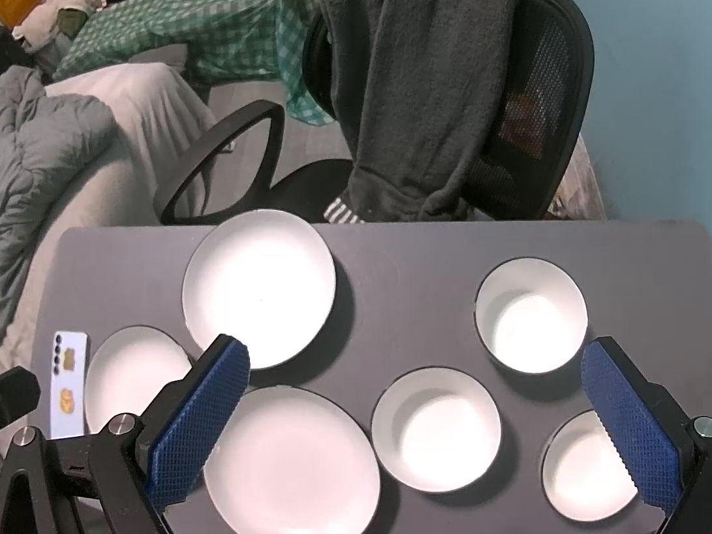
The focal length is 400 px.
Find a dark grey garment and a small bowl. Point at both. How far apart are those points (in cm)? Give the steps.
Dark grey garment: at (419, 4), depth ~ 42.3 cm
Small bowl: at (532, 316), depth ~ 37.9 cm
Gap across the image ~ 36.7 cm
Depth gap = 42.3 - 37.9 = 4.4 cm
Total distance = sqrt(gap across the image**2 + depth gap**2) = sqrt(36.7**2 + 4.4**2) = 37.0 cm
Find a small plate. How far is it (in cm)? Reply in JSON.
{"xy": [293, 478], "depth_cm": 30.8}
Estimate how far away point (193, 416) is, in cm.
7.2
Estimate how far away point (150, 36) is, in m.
1.15
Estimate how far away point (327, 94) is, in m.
0.60
